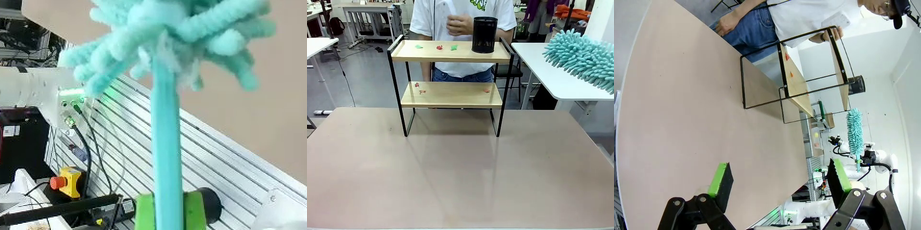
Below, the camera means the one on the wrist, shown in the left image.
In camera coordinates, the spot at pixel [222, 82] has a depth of 58 centimetres.
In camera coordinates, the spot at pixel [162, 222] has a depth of 13 centimetres.
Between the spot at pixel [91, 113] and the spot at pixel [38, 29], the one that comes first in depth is the spot at pixel [91, 113].
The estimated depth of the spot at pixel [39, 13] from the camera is 102 centimetres.
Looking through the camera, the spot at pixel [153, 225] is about 13 centimetres away.
